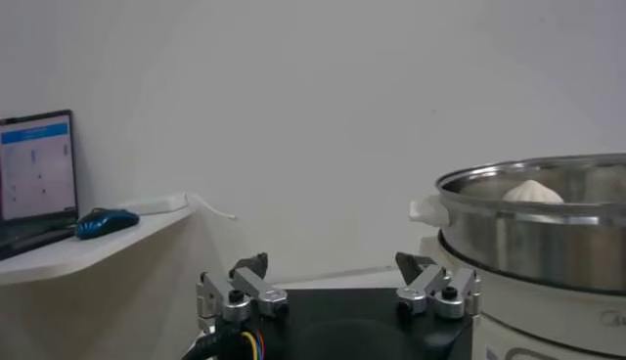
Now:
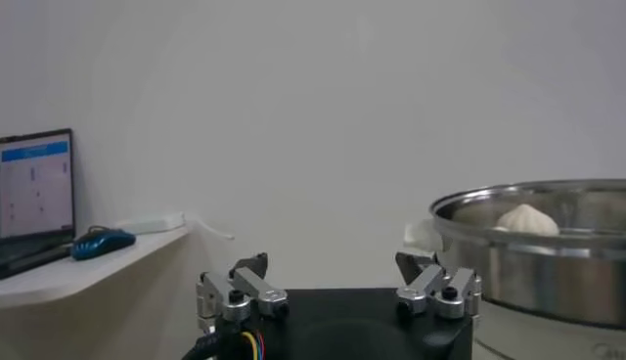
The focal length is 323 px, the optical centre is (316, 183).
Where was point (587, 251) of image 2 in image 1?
[595, 219]
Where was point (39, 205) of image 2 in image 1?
[41, 188]
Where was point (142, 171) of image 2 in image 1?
[143, 152]
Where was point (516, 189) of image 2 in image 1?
[523, 165]
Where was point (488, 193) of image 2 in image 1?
[494, 170]
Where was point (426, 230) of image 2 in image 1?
[432, 205]
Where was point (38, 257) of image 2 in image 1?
[43, 237]
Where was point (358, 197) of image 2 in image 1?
[361, 176]
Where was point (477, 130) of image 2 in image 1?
[482, 108]
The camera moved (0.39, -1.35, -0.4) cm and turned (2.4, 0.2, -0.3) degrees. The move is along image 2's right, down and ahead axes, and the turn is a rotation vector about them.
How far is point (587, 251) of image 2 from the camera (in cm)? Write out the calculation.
Same point in image 1: (595, 219)
Lens distortion: small
With the camera's turn undone = (595, 219) rotated by (-2.4, -0.2, 0.3) degrees = (594, 234)
Disparity in y = 234 - 251 = -17 px
Pixels from centre = 234 - 183 = 51 px
Depth = (focal length * move down - pixels from centre * move ahead) / disparity = (323 * (-1.35) - 51 * (-0.4)) / (-17) = (-436.05 - (-20.4)) / (-17) = -415.65 / (-17) = 24.4 cm
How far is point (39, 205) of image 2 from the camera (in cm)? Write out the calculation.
Same point in image 1: (41, 188)
Lens distortion: small
With the camera's turn undone = (41, 188) rotated by (-2.4, -0.2, 0.3) degrees = (39, 200)
Disparity in y = 200 - 205 = -5 px, too small to triangulate
Estimated depth ~ 72.1 cm
